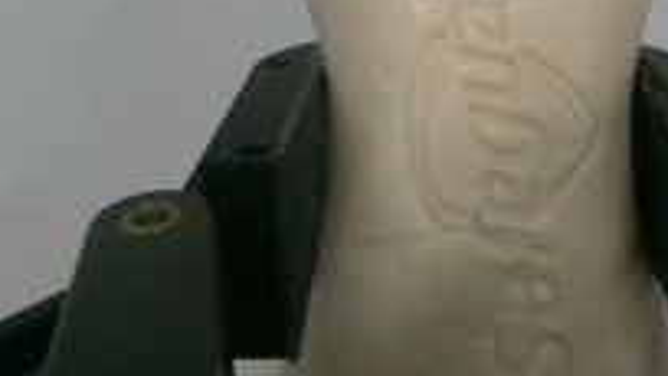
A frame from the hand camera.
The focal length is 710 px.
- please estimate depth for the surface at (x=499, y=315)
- 78mm.
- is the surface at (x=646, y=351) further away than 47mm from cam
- Yes
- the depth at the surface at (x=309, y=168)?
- The camera is 84mm from the surface at (x=309, y=168).
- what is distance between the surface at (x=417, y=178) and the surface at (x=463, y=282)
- 13mm
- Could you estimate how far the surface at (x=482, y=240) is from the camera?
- The depth is 78mm.
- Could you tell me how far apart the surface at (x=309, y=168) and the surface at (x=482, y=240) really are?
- ~22mm
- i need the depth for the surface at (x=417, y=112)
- Somewhere near 78mm.
